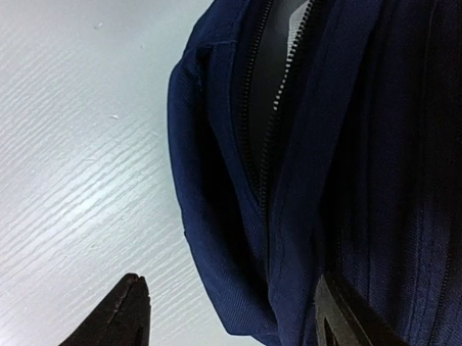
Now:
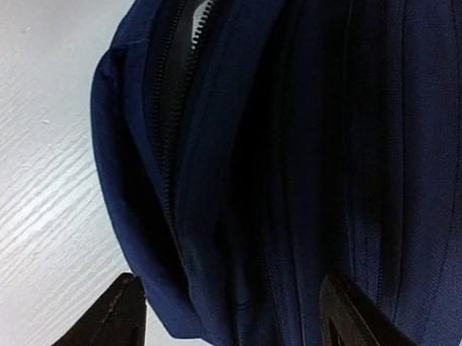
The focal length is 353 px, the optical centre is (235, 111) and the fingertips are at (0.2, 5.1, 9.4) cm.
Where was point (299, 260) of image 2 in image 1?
[374, 260]
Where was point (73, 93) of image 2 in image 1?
[143, 90]
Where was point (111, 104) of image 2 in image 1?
[195, 102]
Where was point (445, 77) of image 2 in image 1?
out of view
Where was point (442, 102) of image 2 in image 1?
out of view
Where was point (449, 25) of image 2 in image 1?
out of view
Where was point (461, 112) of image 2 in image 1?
out of view
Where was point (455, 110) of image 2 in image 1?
out of view
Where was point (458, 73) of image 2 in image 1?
out of view
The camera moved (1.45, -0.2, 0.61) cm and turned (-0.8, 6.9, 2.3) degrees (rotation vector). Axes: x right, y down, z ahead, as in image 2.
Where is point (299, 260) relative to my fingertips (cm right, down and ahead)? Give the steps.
Match in image 1: (374, 260)
Lens distortion: too large to triangulate
Estimated depth ≈ 11.2 cm
Right of the camera ≈ 2.2 cm
Down from the camera ≈ 5.1 cm
Offset = (right, down, depth) − fingertips = (2.2, 5.1, 11.2) − (0.2, 5.1, 9.4) = (2.0, 0.0, 1.8) cm
Between the fingers? no
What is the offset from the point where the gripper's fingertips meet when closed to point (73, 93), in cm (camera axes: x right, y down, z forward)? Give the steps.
Match in image 1: (143, 90)
Lens distortion: too large to triangulate
Estimated depth ≈ 18.3 cm
Right of the camera ≈ -9.1 cm
Down from the camera ≈ -1.0 cm
Offset = (right, down, depth) − fingertips = (-9.1, -1.0, 18.3) − (0.2, 5.1, 9.4) = (-9.3, -6.1, 8.9) cm
Between the fingers? no
